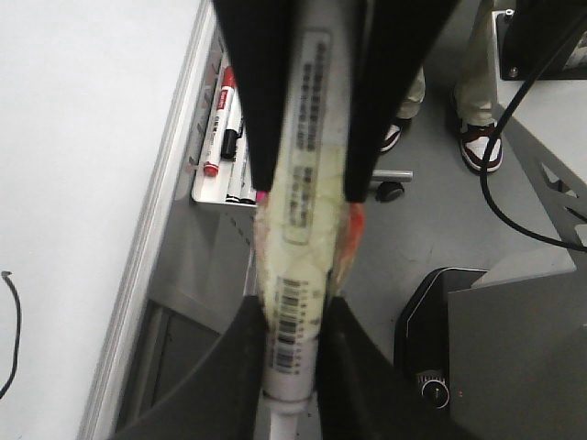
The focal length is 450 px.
Find the distance between the surface at [109, 357] and the camera.
A) 0.51 m B) 0.27 m

B

From the camera's viewpoint, is the surface at [23, 98] closer in than the taped white marker at [303, 211]?
A) Yes B) No

B

Tell me the distance from the viewpoint to the surface at [137, 236].
A) 0.13 m B) 0.30 m C) 0.20 m D) 0.08 m

B

Compare the depth of the surface at [460, 198] and the surface at [282, 412]; which is closer to the camera?
A) the surface at [460, 198] B) the surface at [282, 412]

B

Tell me the distance from the viewpoint to the surface at [369, 294].
A) 1.15 m B) 0.21 m C) 0.66 m D) 0.38 m

A

I need the actual distance from the surface at [369, 294] to the taped white marker at [303, 211], not the on-screen one.
A) 5.03 m B) 1.10 m C) 2.36 m D) 10.76 m

B

From this vantage point, how far off is the surface at [519, 26]?
A) 0.90 m B) 0.42 m C) 1.91 m

B

Measure the straight-line distance from the surface at [23, 98] to the surface at [282, 412].
A) 0.24 m B) 0.35 m C) 0.51 m D) 0.76 m

A

